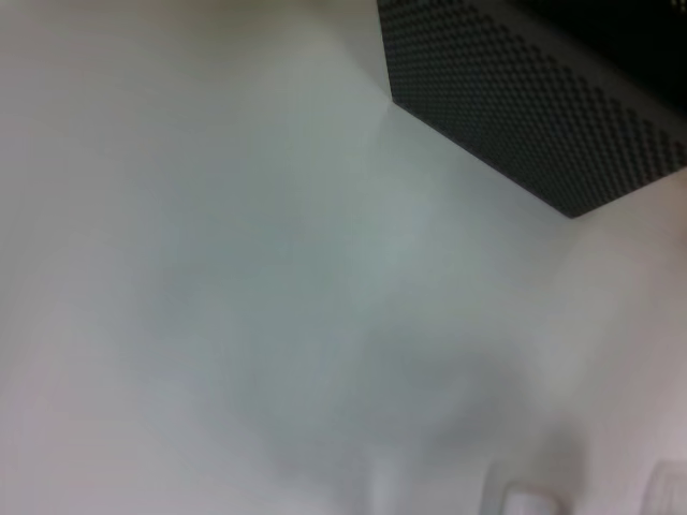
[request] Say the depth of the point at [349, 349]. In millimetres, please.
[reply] 215 millimetres
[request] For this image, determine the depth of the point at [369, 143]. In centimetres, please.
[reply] 21.7 centimetres
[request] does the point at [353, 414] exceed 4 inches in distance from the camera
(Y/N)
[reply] Y
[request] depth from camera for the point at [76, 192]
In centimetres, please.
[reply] 22.7 centimetres
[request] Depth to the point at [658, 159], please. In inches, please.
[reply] 5.0 inches
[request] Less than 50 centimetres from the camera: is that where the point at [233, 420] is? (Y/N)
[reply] Y
